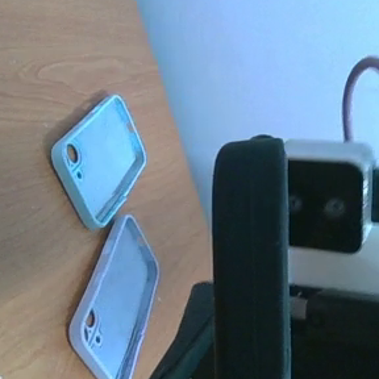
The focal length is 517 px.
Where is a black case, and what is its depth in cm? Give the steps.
Location: (250, 281)
Endpoints: (215, 352), (290, 354)
Size in the image = √((290 − 215)² + (354 − 352)²) = 75 px
True size ≈ 1.2 cm
Depth = focal length × true size / size in the image = 517 × 1.2 / 75 = 8.3 cm
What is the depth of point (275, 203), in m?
0.080
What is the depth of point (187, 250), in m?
0.628
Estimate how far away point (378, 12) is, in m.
0.635
